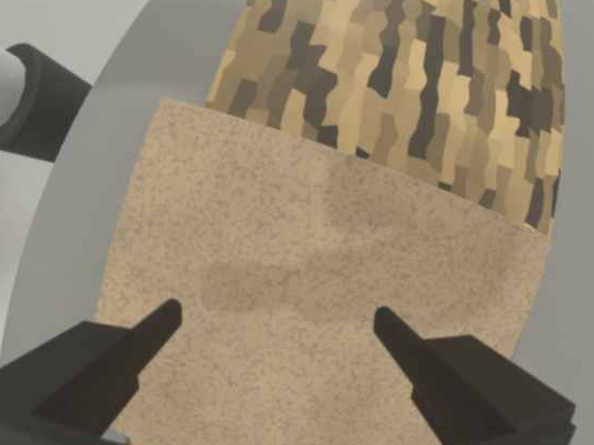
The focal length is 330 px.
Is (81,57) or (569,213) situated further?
(81,57)

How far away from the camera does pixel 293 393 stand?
0.558ft

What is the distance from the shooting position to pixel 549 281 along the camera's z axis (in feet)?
0.657

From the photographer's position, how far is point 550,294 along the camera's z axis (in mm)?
200

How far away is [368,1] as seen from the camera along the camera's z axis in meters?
0.193

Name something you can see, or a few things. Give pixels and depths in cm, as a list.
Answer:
- box (297, 291): 16.9 cm

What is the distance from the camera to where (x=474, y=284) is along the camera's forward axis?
17.1cm

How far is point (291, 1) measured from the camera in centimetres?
19.2

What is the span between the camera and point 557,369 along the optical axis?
0.662 feet

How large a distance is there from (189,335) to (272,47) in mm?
183

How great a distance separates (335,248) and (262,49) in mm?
134

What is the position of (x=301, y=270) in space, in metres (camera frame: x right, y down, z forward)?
(0.002, 0.025, 0.169)

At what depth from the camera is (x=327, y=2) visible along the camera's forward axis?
0.633ft

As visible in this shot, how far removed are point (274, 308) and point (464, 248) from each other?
0.362 ft

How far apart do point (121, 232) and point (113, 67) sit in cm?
12.3

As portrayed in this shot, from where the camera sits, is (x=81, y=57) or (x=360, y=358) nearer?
(x=360, y=358)

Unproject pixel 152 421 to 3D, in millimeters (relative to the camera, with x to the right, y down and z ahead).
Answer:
(-89, 127, 169)
